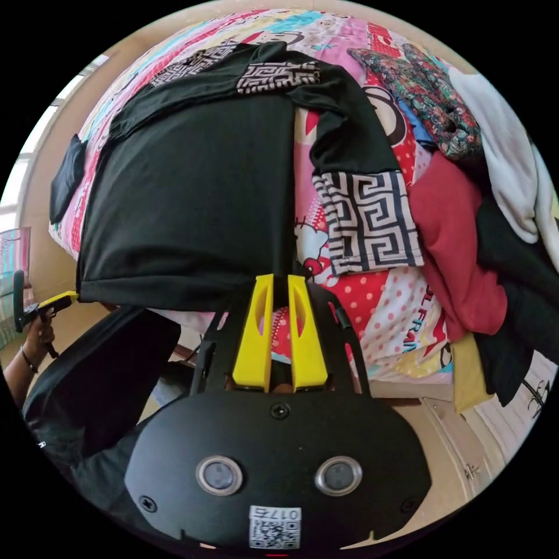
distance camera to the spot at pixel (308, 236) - 0.169 m
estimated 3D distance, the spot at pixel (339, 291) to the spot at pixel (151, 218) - 0.252 m
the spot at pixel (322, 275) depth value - 0.171 m
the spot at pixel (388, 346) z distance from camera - 0.178 m
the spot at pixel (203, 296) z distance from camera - 0.177 m
